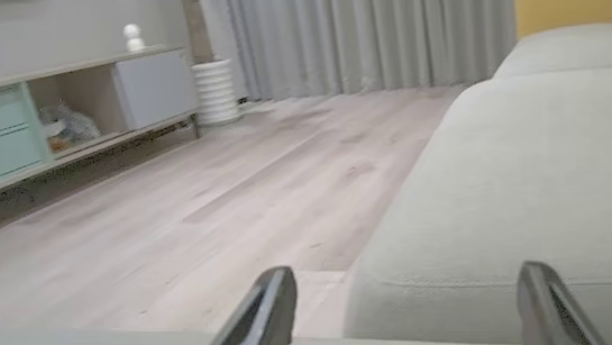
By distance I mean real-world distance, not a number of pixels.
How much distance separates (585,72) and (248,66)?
2988 mm

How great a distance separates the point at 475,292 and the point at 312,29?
134.91 inches

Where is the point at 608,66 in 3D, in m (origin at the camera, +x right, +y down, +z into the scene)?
(0.801, -0.287, 1.405)

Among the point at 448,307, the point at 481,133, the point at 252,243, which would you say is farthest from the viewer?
the point at 252,243

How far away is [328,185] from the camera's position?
195.4 centimetres

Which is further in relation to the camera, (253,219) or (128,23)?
(128,23)

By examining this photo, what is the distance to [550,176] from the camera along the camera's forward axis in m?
0.644

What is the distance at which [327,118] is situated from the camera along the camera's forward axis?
10.036 feet

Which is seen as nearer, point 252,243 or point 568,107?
point 568,107

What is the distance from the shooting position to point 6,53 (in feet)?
8.579

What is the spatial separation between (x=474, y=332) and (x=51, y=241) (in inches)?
67.50

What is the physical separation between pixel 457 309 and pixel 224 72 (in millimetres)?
2993

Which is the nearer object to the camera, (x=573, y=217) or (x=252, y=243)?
(x=573, y=217)

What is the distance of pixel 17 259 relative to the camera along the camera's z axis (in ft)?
5.996

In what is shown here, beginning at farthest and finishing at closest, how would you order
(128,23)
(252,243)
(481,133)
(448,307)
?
1. (128,23)
2. (252,243)
3. (481,133)
4. (448,307)

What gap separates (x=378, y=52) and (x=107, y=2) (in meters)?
1.550

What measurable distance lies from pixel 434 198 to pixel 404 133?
1829 mm

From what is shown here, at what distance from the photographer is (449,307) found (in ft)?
1.701

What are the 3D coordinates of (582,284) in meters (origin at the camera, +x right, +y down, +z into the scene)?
(0.254, 0.102, 0.471)

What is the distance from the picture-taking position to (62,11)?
2.853m

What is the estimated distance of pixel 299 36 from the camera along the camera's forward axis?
3823mm

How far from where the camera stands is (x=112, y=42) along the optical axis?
10.147 feet

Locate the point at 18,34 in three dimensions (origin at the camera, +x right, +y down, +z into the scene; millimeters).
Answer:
(-1212, -579, 2665)
